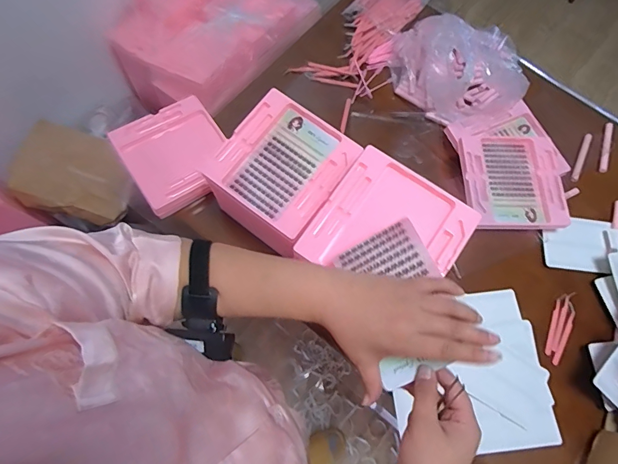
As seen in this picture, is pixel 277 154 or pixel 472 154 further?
pixel 472 154

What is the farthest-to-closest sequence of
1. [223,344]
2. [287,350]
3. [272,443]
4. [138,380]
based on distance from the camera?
[287,350], [223,344], [272,443], [138,380]

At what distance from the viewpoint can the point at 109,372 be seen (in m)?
0.28

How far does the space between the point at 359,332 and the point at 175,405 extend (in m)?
0.18

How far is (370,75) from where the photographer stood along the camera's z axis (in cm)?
93.4

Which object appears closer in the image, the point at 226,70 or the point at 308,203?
the point at 308,203

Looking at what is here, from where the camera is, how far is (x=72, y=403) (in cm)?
25.8

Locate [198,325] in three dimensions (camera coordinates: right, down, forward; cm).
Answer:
(-11.8, 10.0, 42.7)

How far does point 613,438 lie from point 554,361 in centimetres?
13.7

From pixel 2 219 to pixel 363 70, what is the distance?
112.4 cm

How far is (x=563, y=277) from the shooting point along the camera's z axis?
78.9 centimetres

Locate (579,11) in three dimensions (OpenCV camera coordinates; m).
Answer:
(1.421, -1.155, 2.095)

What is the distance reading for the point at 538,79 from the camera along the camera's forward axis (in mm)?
930

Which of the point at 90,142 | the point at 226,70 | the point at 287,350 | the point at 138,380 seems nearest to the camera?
the point at 138,380

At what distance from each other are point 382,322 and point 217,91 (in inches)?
35.87

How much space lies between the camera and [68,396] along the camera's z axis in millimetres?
259

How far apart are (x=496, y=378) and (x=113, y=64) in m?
1.37

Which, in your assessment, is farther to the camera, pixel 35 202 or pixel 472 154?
pixel 35 202

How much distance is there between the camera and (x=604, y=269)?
79.0cm

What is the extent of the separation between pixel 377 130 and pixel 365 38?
23.1 centimetres

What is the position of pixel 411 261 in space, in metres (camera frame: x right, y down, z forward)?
(0.119, 0.034, 0.462)

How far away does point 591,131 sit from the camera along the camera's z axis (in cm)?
89.8

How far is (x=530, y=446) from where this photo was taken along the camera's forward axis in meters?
0.67
